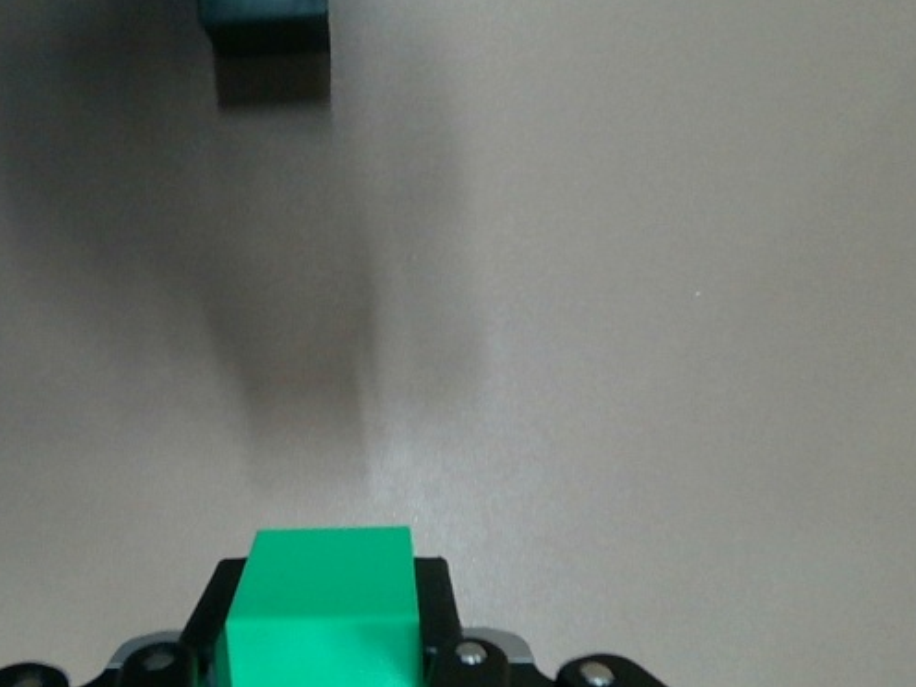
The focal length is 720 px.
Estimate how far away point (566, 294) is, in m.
0.24
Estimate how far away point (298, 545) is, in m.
0.15
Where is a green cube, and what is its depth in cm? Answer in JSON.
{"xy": [324, 650], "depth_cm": 12.3}
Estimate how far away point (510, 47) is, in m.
0.23
